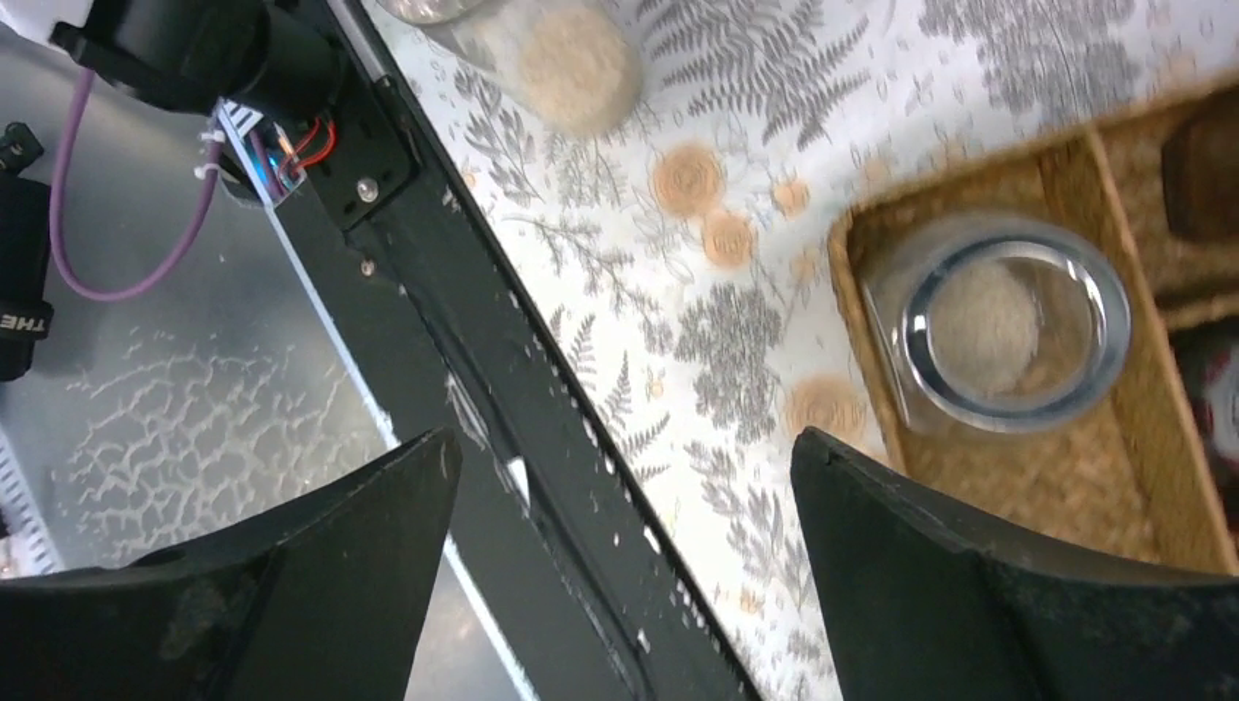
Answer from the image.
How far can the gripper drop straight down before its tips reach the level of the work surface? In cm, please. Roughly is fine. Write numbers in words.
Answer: twenty centimetres
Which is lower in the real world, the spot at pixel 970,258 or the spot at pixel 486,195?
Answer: the spot at pixel 486,195
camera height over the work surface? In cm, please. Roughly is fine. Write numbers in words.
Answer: thirty-four centimetres
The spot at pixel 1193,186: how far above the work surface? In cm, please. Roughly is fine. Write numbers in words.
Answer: two centimetres
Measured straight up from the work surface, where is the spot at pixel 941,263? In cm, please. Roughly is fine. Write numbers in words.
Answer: eleven centimetres
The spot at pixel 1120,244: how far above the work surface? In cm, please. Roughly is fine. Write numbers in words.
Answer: six centimetres
